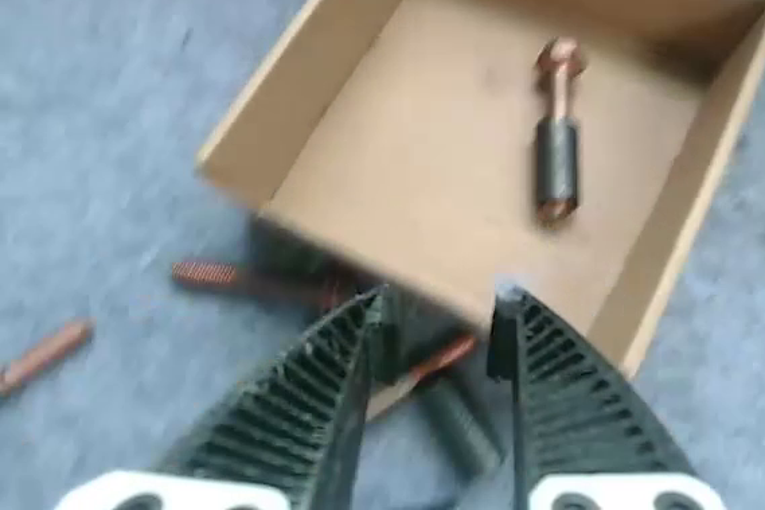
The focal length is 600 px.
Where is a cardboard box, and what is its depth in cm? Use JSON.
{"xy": [378, 133], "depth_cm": 25.8}
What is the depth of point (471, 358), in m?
0.23
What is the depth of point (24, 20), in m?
0.29
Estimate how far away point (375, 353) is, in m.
0.11
